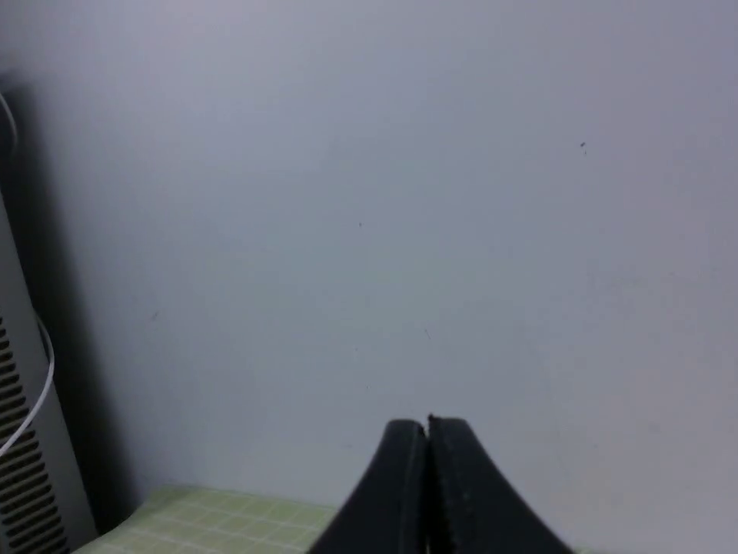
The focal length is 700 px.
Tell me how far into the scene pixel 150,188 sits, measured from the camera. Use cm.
53.8

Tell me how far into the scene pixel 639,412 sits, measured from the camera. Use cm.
36.7

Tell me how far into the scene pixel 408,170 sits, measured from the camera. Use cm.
40.3

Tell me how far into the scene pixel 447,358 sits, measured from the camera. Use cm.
42.1

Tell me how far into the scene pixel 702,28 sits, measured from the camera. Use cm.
30.5

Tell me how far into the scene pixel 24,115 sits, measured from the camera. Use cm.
60.5

